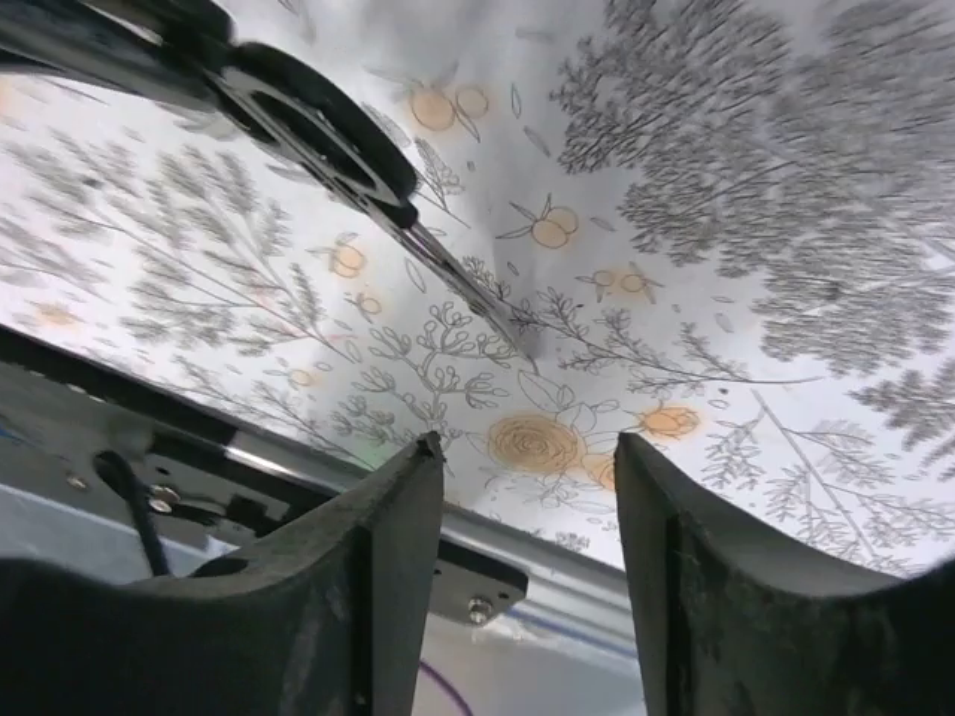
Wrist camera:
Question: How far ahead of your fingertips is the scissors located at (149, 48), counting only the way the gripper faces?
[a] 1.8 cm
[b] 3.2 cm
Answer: [b]

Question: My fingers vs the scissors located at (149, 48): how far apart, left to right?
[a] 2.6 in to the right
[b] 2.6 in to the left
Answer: [b]

